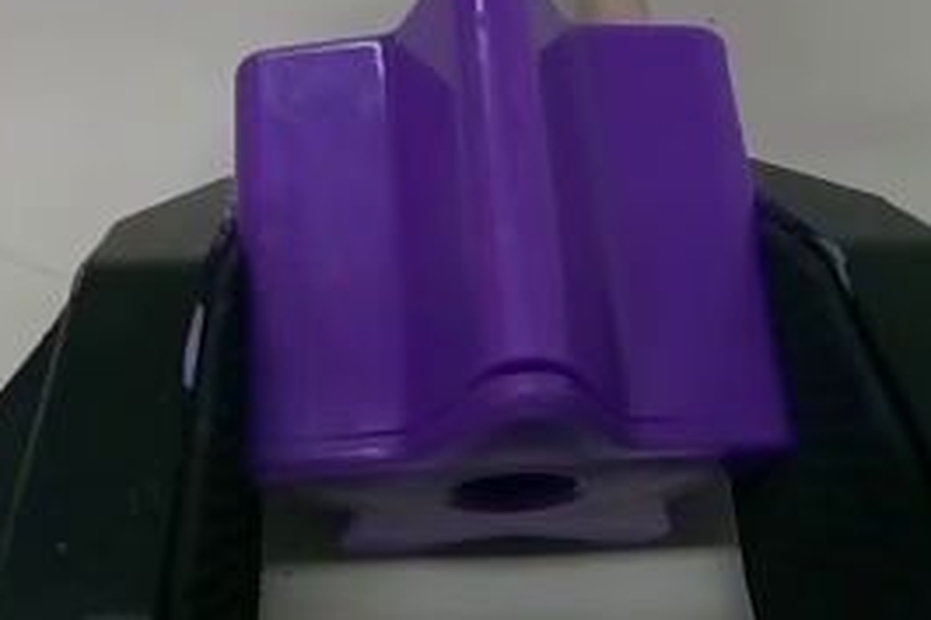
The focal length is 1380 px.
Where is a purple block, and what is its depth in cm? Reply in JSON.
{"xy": [509, 317], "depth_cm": 6.8}
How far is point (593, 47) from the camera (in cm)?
8.2
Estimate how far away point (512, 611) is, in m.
0.089
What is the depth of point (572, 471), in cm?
7.6
